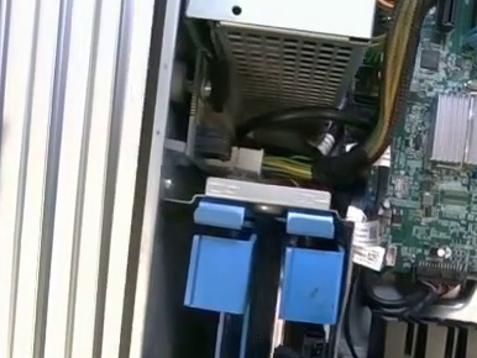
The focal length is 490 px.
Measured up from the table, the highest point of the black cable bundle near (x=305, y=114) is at 11.5 cm.
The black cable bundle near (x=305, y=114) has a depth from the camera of 22.6 cm.
